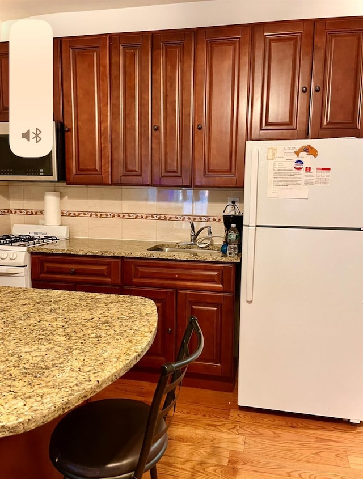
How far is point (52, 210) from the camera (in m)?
3.006
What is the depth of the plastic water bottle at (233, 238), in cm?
233.6
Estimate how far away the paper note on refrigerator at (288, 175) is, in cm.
197.1
